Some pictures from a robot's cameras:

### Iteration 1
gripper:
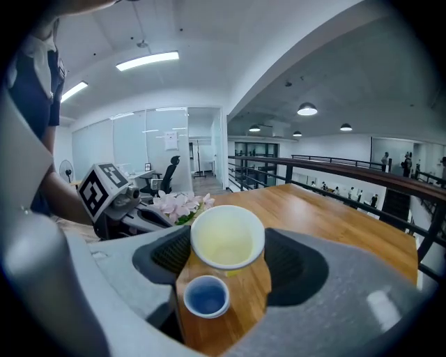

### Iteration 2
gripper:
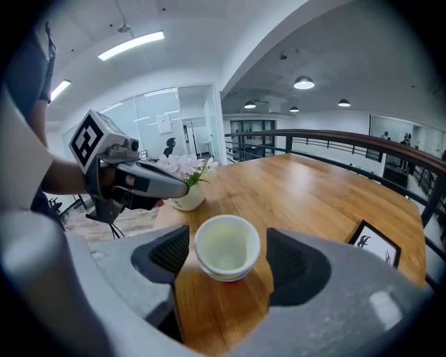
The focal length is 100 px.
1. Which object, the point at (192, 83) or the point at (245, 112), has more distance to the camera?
the point at (245, 112)
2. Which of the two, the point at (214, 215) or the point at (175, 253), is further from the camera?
the point at (214, 215)
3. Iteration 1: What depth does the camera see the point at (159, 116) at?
2.4 m
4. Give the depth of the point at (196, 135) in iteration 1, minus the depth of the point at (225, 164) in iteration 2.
1.1 m
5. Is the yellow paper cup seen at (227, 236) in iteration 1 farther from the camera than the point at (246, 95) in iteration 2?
no
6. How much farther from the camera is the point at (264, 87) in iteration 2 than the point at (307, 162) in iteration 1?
2.8 m
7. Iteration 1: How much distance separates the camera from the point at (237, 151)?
5.7 m
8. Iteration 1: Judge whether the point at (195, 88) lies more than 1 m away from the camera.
yes
